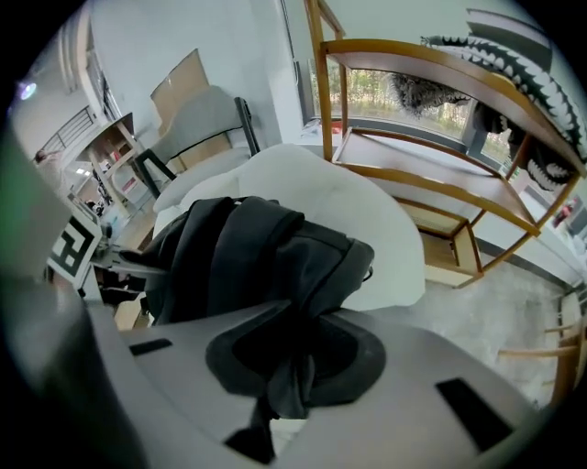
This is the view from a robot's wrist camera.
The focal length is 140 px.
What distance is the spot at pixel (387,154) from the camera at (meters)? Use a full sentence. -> The distance between the lens and the spot at pixel (387,154) is 0.320 m.
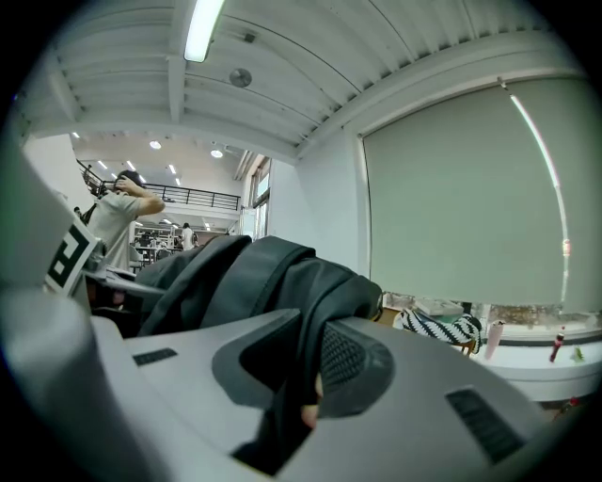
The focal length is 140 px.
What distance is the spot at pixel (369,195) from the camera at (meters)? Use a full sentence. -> The distance between the lens and the spot at pixel (369,195) is 1.414 m.
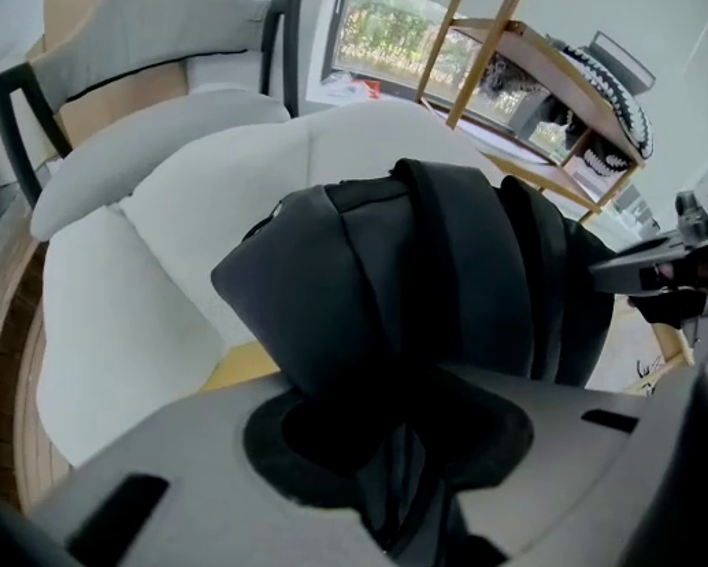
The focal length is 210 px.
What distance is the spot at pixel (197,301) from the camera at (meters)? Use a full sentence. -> The distance between the lens and the spot at pixel (197,301) is 0.258 m.
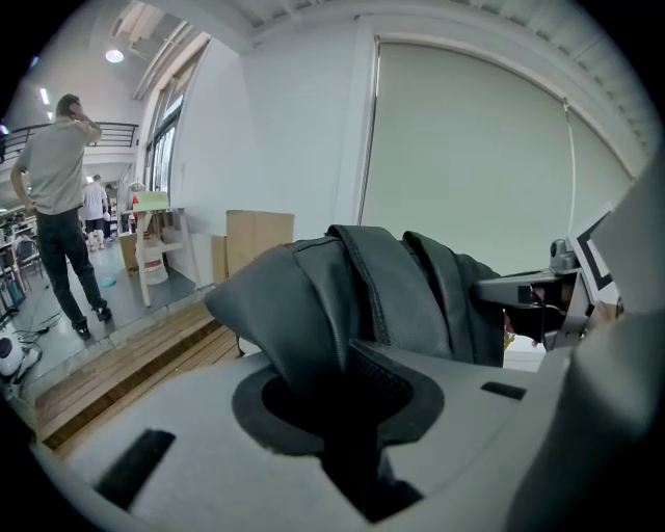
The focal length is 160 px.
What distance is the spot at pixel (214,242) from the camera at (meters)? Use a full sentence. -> The distance between the lens and the spot at pixel (214,242) is 1.234 m.
